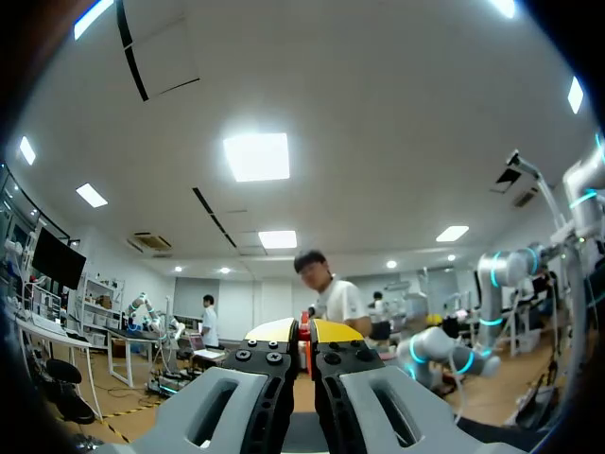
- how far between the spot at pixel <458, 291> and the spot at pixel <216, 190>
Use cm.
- 659 cm
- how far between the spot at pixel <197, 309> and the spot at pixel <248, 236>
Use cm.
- 338 cm
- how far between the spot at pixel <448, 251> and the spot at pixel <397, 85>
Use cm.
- 472 cm
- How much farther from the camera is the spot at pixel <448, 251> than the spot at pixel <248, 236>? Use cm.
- 105 cm
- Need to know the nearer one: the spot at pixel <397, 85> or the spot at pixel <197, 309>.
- The spot at pixel <397, 85>
